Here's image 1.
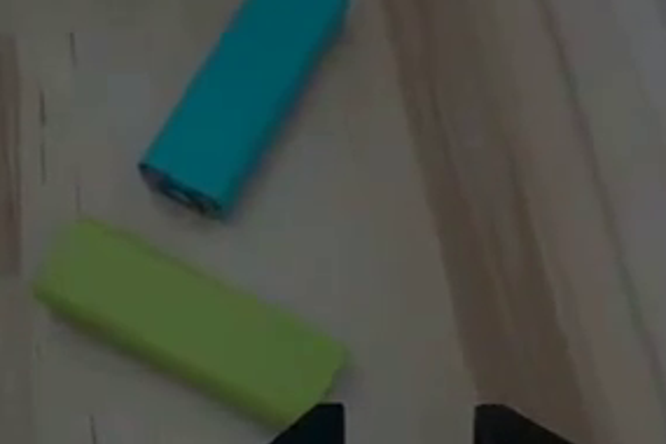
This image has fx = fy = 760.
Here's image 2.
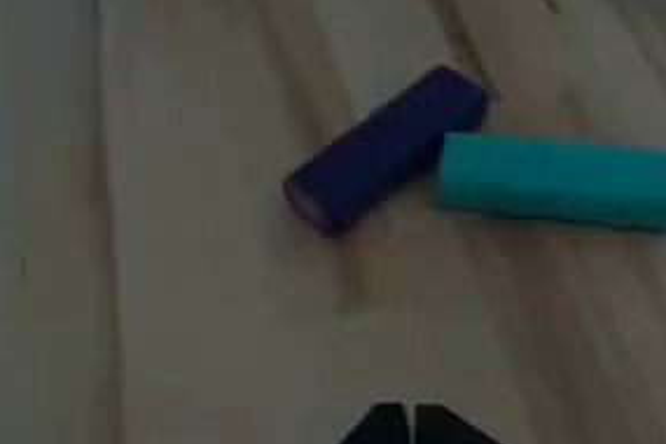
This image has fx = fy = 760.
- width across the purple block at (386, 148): 2.7 centimeters
